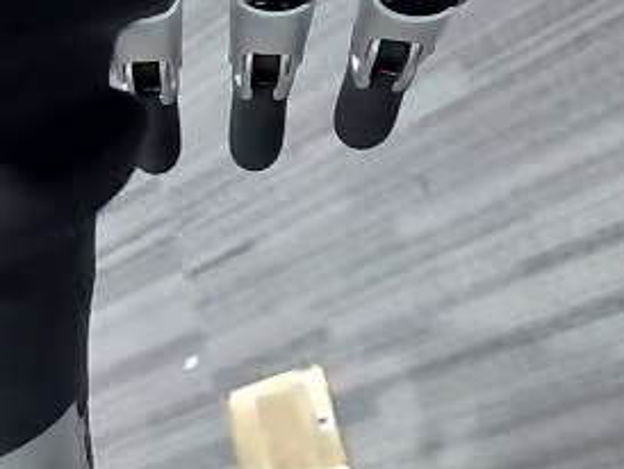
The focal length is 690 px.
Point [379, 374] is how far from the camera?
I'd say 25.5 in.
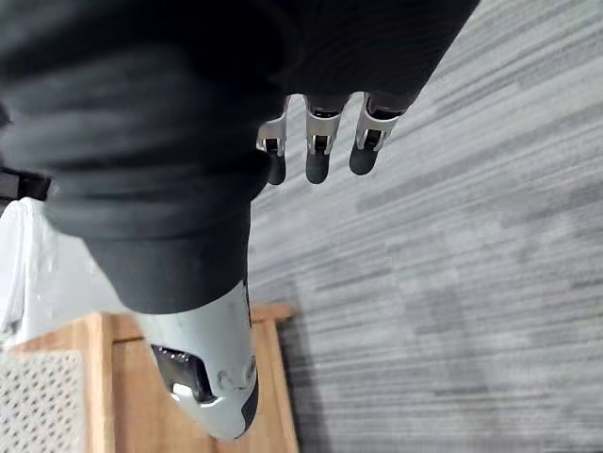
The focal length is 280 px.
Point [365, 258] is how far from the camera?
I'd say 23.6 in.
